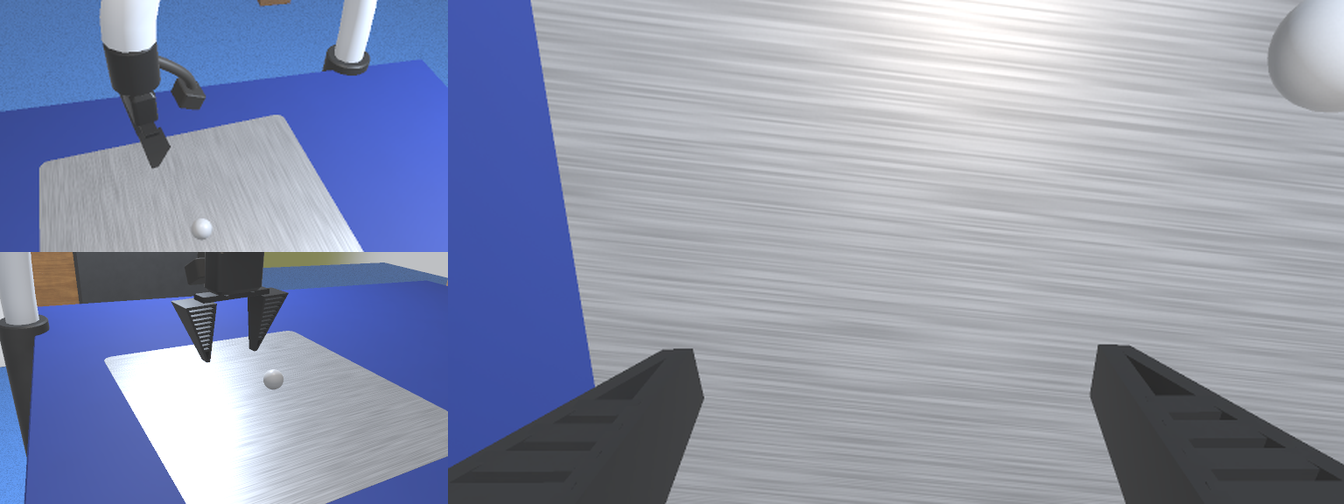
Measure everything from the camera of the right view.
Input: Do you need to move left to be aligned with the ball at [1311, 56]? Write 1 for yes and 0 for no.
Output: 0
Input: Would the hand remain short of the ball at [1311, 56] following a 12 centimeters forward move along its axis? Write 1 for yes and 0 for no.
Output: 0
